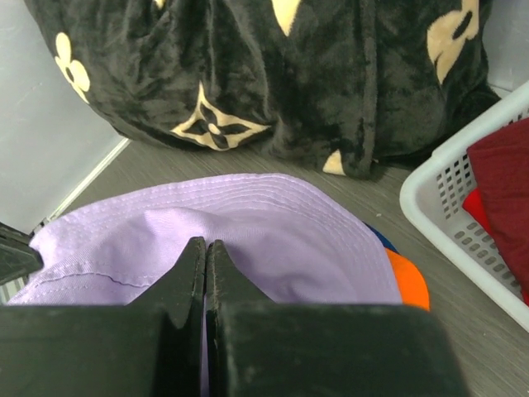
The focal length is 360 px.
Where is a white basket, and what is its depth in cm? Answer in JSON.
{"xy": [436, 188], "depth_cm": 35.6}
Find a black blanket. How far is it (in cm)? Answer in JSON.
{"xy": [336, 82], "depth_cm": 34.8}
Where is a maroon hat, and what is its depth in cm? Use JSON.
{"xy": [519, 156], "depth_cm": 33.0}
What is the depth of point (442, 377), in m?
0.030
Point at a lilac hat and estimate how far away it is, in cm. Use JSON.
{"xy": [307, 252], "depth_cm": 16.1}
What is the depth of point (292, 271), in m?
0.157
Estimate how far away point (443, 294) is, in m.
0.381
